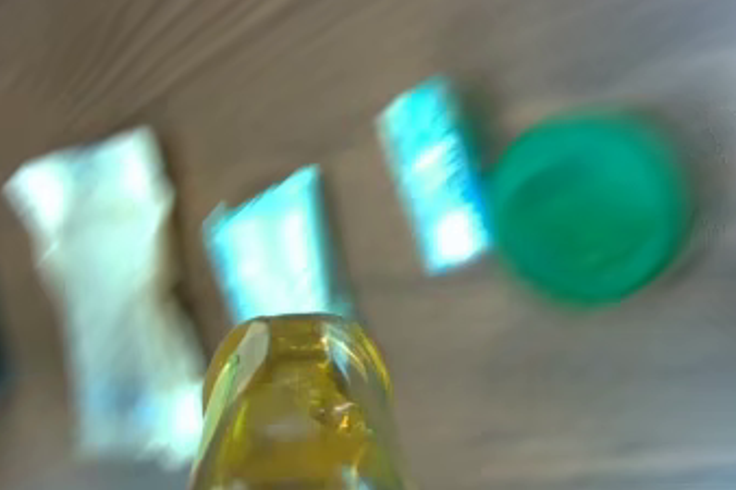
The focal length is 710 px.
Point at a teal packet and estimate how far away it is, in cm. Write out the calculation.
Location: (425, 147)
Edges: (409, 93), (466, 262)
Span in the image = sqrt((466 - 409)^2 + (262 - 93)^2) = 178 px
Physical span ≈ 7.5 cm
Distance = focal length * physical span / span in the image = 710 * 7.5 / 178 = 29.9 cm
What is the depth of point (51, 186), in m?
0.514
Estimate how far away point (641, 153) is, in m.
0.218
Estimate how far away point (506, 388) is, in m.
0.361
